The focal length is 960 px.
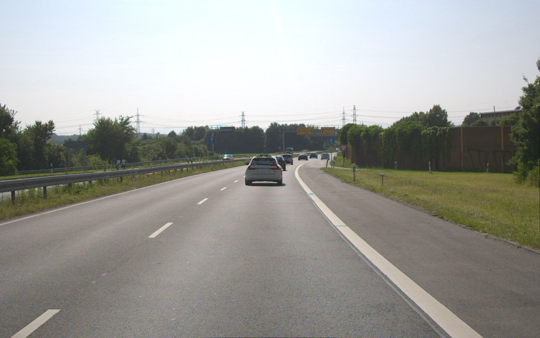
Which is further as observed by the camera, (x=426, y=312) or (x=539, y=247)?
(x=539, y=247)

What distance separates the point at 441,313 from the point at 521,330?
3.37 ft

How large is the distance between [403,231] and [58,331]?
1248 centimetres

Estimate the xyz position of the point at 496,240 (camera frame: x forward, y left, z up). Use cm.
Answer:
(1778, -421, -136)

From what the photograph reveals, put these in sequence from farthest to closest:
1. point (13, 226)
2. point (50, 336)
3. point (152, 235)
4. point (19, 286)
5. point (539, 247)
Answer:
point (13, 226)
point (152, 235)
point (539, 247)
point (19, 286)
point (50, 336)

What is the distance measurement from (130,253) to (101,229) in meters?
5.45

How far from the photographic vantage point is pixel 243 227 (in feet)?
67.8

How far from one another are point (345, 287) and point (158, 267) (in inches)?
115

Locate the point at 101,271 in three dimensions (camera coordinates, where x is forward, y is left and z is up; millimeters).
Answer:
(12763, 2211, -1399)

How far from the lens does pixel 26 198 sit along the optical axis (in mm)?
29161

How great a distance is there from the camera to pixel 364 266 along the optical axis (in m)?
13.7

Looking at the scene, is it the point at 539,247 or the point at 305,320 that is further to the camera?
the point at 539,247

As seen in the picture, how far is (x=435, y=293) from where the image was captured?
10.9m

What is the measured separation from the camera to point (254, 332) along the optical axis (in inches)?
334

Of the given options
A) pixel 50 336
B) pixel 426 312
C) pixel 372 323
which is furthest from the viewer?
pixel 426 312

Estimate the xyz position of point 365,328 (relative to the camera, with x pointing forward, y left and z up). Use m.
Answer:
(8.75, -0.88, -1.46)

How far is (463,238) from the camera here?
59.6ft

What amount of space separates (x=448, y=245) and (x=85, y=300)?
835 cm

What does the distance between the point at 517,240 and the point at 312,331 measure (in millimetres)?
9054

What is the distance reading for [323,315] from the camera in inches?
367

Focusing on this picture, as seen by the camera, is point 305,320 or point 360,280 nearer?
point 305,320

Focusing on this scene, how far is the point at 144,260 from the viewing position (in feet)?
46.9

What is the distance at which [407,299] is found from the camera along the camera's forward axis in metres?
10.4
